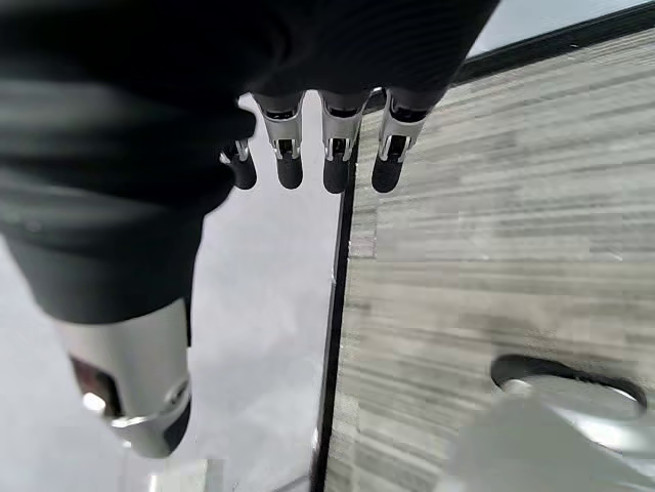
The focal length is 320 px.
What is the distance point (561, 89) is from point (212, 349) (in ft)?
2.598

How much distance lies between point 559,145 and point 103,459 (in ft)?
2.873

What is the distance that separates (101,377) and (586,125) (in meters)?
0.786

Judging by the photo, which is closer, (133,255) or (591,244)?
(133,255)

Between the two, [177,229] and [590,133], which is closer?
[177,229]

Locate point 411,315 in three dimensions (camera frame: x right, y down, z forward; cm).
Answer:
(23.0, 12.3, 73.6)

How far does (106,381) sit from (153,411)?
0.53 inches

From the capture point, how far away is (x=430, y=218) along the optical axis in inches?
28.94

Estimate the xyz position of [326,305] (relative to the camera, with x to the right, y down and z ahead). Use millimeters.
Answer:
(39, 108, 777)

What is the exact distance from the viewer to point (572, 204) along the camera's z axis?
57.2 cm

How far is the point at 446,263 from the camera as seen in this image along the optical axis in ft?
2.291

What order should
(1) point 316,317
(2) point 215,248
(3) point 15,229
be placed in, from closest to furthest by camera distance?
(3) point 15,229 → (2) point 215,248 → (1) point 316,317

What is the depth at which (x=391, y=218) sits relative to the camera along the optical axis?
80.1cm

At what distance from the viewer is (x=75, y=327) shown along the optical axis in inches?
2.43

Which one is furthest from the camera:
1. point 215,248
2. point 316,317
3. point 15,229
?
point 316,317

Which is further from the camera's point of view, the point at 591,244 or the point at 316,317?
the point at 316,317

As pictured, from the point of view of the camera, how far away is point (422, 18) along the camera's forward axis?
0.064 meters

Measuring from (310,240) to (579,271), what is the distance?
491 millimetres

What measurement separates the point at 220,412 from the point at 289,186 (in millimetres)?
488

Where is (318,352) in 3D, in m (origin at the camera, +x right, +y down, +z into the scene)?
(0.019, 0.213, 0.758)

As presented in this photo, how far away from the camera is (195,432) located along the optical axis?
51.2 centimetres

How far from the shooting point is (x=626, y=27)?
20.86 inches

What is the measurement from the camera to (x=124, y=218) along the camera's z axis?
0.177 ft
